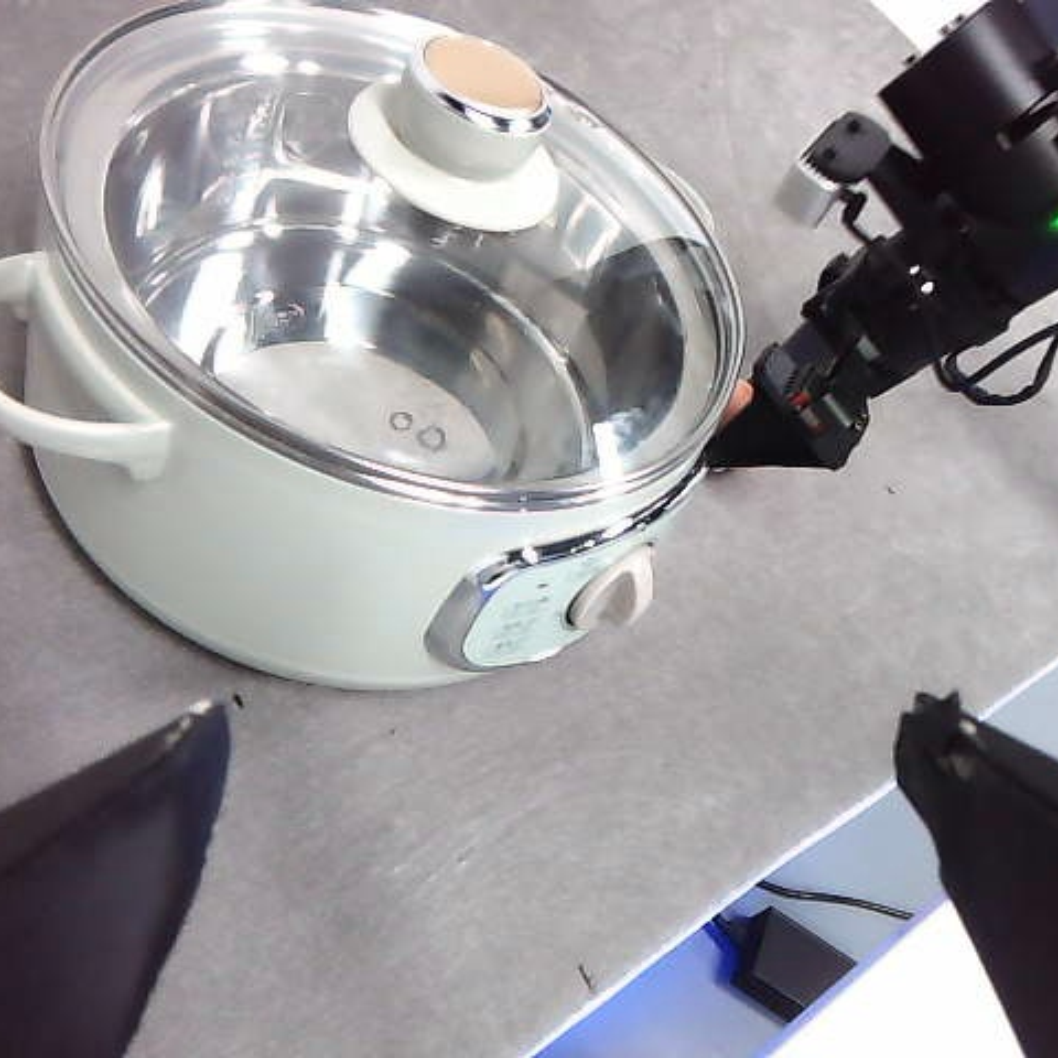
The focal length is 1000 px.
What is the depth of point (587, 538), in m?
0.311
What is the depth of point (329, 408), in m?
0.443
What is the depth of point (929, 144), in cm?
39.5
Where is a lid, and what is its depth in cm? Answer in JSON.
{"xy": [402, 265], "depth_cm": 44.8}
